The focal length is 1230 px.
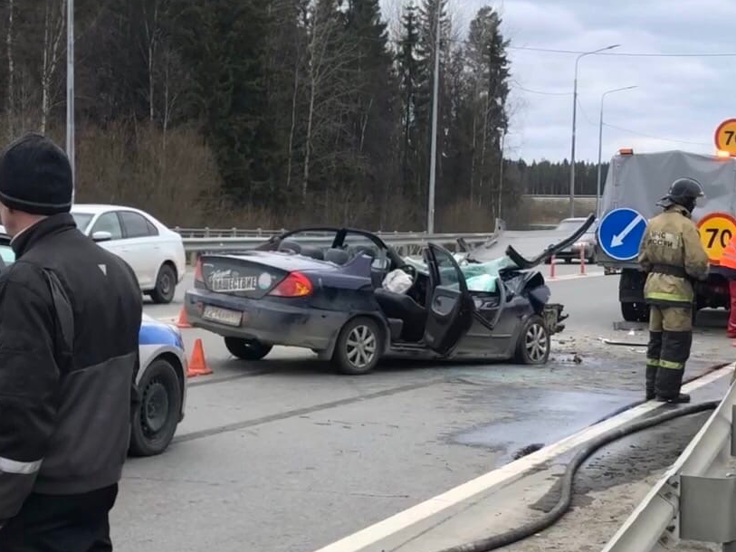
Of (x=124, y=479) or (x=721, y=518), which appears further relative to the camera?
(x=124, y=479)

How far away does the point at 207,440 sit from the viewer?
29.8ft

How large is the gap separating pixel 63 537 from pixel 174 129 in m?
52.2

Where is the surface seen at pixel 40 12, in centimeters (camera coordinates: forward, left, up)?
(4865, 1267, 1019)

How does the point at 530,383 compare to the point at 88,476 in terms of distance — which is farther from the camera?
the point at 530,383

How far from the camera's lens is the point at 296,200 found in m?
62.5

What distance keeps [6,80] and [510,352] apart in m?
38.0

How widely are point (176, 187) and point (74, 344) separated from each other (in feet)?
156

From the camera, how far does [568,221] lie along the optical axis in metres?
42.8

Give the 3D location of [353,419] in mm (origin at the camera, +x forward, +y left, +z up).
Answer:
(10214, 121, -1194)

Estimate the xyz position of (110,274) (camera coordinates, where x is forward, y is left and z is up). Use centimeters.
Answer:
(349, 72, 0)

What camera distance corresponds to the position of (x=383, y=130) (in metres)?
77.2

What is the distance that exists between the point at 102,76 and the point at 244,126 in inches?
265

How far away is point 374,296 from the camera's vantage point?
12634mm

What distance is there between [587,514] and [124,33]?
53.8m

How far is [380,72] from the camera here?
251 ft

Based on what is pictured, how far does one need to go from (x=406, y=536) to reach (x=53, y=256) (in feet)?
12.2

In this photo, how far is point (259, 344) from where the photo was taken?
13316mm

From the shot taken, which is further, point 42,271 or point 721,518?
point 721,518

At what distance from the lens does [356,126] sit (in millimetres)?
74895

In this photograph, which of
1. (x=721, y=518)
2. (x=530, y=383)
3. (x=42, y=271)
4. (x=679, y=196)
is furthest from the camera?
(x=530, y=383)

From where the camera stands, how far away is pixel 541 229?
258 ft

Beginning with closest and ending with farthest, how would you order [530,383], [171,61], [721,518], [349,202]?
[721,518], [530,383], [171,61], [349,202]
